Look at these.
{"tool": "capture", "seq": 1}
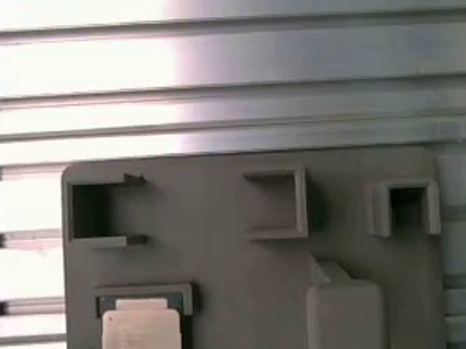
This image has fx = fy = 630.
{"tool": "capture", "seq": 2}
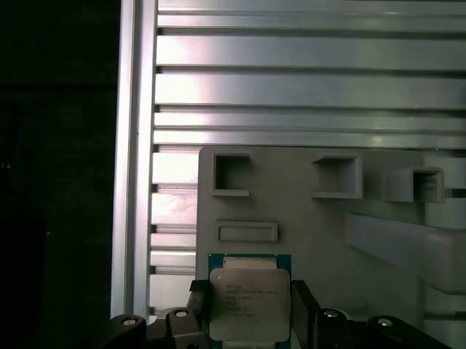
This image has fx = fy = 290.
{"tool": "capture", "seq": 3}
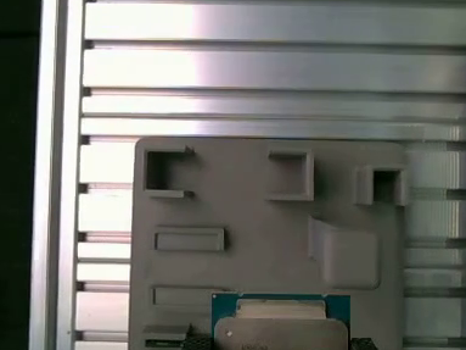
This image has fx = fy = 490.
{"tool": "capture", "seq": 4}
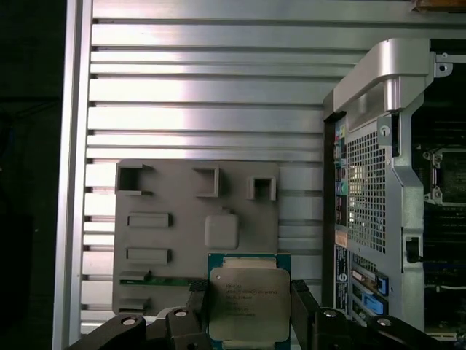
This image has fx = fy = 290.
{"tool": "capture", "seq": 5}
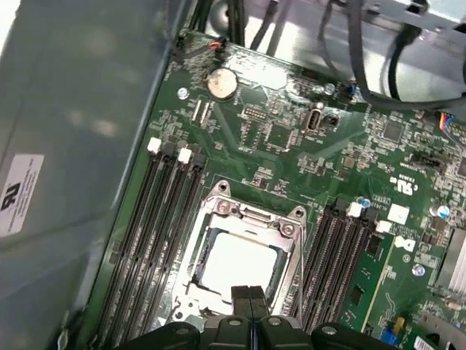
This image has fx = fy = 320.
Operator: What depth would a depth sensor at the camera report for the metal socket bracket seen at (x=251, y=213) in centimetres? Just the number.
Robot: 21.2
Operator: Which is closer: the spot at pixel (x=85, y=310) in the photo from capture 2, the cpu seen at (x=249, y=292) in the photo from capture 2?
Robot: cpu seen at (x=249, y=292) in the photo from capture 2
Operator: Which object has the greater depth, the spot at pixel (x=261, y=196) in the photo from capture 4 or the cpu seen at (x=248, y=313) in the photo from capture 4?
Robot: spot at pixel (x=261, y=196) in the photo from capture 4
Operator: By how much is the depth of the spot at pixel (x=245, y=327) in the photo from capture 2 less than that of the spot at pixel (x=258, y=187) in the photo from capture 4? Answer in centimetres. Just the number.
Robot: 22.9
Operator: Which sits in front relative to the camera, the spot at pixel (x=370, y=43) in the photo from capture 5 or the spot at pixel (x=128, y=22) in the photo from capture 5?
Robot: spot at pixel (x=128, y=22) in the photo from capture 5
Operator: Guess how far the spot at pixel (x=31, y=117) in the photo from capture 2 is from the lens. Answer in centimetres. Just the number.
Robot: 112.5
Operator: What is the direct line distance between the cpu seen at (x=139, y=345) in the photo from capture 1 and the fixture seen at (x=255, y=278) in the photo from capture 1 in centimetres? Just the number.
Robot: 7.3
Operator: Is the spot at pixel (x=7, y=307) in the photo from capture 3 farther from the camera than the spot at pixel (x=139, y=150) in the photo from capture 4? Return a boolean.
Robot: True
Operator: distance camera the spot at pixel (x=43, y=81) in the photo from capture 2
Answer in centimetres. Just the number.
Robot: 112.7
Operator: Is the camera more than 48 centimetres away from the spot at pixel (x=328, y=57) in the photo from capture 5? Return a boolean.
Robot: False
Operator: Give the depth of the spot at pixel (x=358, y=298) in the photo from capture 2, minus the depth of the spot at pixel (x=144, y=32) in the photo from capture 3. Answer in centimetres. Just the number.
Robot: -13.2
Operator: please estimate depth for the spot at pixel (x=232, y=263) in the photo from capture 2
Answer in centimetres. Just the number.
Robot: 15.6
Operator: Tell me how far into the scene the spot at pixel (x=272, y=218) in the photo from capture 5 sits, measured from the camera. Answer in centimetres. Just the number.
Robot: 21.3
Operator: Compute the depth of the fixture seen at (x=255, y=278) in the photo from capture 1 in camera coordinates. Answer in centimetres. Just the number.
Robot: 36.2
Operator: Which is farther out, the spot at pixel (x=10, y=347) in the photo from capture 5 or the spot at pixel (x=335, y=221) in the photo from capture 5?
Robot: spot at pixel (x=335, y=221) in the photo from capture 5
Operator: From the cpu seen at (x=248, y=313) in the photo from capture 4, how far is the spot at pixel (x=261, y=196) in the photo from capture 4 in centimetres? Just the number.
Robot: 23.6
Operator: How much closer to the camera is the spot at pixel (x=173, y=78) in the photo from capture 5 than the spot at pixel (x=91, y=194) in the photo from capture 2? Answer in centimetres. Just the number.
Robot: 89.0
